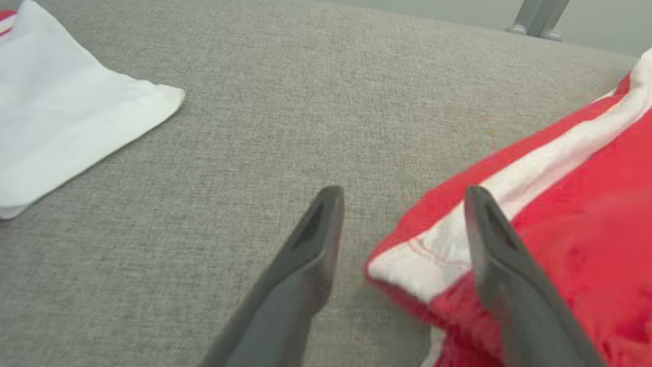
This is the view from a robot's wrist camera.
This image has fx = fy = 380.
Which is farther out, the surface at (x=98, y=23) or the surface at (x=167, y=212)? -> the surface at (x=98, y=23)
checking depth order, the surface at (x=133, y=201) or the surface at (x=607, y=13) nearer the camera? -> the surface at (x=133, y=201)
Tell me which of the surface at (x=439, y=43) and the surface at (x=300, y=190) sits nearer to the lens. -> the surface at (x=300, y=190)
